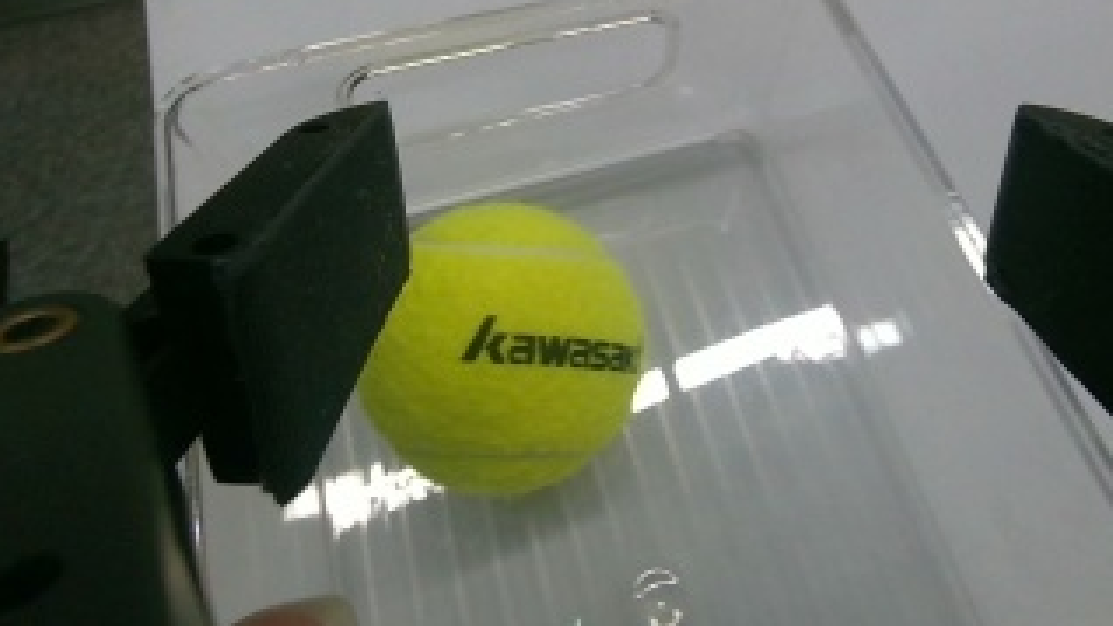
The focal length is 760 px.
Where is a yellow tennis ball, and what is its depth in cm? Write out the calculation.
Pixel: (505, 361)
Opposite edges: (460, 487), (561, 218)
Apparent span = sqrt((561 - 460)^2 + (487 - 218)^2) = 287 px
True span: about 6.1 cm
Distance from the camera = focal length * true span / apparent span = 760 * 6.1 / 287 = 16.2 cm
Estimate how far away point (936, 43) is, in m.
0.28
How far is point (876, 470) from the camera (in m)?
0.20
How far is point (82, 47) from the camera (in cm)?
105.5
